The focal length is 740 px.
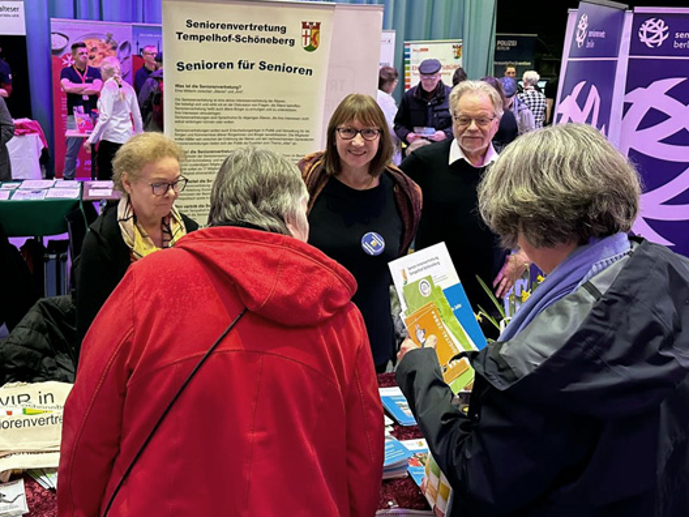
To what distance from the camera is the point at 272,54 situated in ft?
10.6

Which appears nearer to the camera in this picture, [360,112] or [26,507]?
[26,507]

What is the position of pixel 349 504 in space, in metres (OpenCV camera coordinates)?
(0.01, 0.46, 1.40)

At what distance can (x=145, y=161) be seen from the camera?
2241 mm

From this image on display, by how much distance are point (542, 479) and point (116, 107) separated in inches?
277

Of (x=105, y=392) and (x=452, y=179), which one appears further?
(x=452, y=179)

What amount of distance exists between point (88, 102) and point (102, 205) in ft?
11.4

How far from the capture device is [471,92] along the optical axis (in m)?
2.81

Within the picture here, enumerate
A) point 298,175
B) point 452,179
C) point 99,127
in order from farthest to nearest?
point 99,127
point 452,179
point 298,175

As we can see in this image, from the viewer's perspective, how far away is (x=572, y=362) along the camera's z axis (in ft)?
3.48

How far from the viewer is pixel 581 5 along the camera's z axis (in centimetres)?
386

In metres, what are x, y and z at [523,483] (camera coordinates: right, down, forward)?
(0.28, 0.35, 1.14)

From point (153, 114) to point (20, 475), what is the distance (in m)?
6.77

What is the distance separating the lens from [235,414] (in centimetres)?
119

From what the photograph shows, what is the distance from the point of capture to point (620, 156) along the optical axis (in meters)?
1.24

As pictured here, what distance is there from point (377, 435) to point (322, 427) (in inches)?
6.0

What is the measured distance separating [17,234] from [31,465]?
3003 mm

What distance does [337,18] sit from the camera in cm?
381

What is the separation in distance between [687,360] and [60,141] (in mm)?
8140

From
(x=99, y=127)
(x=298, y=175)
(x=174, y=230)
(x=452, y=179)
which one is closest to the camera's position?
(x=298, y=175)

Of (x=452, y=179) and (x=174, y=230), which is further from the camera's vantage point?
(x=452, y=179)

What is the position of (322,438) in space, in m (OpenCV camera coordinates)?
(-0.04, 0.31, 1.28)

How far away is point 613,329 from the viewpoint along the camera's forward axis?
42.3 inches
